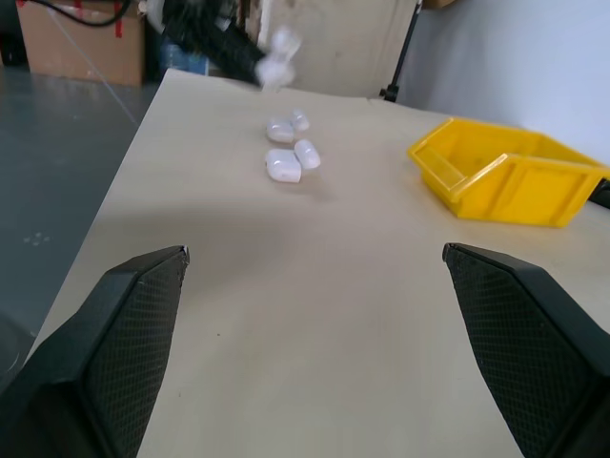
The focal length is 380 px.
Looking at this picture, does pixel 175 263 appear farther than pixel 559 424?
Yes

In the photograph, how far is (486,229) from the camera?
39.4 cm

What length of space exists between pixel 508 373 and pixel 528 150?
1.718 feet

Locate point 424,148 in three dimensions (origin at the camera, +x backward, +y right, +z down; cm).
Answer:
(-46.6, 15.7, -9.8)

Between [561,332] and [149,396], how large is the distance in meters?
0.077

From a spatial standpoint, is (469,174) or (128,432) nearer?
(128,432)

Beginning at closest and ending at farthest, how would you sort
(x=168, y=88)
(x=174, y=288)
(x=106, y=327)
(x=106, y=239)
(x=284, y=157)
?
(x=106, y=327) < (x=174, y=288) < (x=106, y=239) < (x=284, y=157) < (x=168, y=88)

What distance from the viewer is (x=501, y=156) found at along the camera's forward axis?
14.55 inches

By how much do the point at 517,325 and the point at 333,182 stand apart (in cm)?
35.9

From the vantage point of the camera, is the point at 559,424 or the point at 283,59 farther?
the point at 283,59

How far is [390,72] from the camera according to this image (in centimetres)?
104.6

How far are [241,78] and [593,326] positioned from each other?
0.924 feet

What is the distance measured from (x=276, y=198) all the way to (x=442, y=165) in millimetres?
191

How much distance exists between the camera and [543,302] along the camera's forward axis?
0.218 ft

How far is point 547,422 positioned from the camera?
6.3 cm

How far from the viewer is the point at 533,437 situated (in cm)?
6.7

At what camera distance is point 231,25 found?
0.906 feet

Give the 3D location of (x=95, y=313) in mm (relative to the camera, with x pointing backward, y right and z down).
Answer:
(-64, -35, 15)

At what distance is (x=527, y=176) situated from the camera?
0.385 meters

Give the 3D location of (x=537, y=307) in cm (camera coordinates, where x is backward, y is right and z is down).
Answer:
(-6.6, 4.3, 1.4)

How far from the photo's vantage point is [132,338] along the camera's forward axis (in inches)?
2.67

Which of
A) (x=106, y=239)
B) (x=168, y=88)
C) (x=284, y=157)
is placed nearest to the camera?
(x=106, y=239)
